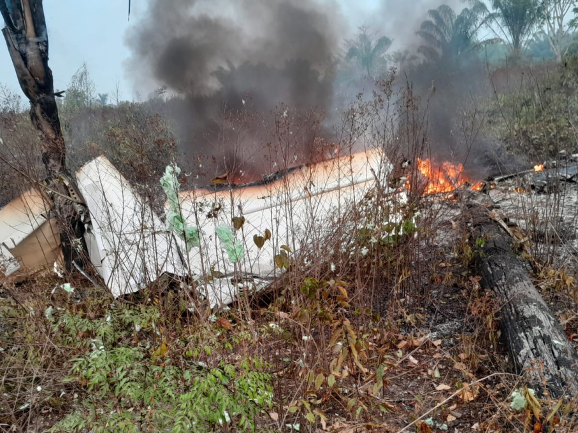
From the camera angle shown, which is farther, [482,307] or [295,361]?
[482,307]

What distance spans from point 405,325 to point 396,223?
87 cm

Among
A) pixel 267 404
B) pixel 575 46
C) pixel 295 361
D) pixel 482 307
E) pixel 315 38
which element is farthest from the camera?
pixel 575 46

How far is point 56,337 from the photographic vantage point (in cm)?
319

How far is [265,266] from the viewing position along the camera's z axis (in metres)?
4.42

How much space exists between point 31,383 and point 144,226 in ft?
4.10

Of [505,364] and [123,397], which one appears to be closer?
[123,397]

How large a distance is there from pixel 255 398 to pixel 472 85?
35.0ft

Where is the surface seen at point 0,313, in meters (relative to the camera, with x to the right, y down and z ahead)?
(-2.28, 0.77, 3.60)

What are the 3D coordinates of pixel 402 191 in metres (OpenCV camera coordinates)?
(1.04, -0.23, 4.32)

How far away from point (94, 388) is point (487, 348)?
9.04ft

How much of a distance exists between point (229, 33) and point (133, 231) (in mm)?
7508

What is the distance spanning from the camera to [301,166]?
4.57m

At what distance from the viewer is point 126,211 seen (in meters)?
4.71

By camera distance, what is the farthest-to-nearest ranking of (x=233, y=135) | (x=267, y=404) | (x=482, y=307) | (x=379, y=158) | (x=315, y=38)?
(x=315, y=38) → (x=233, y=135) → (x=379, y=158) → (x=482, y=307) → (x=267, y=404)

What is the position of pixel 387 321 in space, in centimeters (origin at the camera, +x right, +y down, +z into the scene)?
(77, 82, 366)

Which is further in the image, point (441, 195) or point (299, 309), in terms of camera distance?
point (441, 195)

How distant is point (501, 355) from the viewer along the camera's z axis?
3331 millimetres

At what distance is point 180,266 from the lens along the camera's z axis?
4.25m

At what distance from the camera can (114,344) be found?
10.1ft

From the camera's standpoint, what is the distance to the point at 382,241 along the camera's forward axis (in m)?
4.05

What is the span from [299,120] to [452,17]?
9.71 metres

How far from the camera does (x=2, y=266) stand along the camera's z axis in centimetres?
471
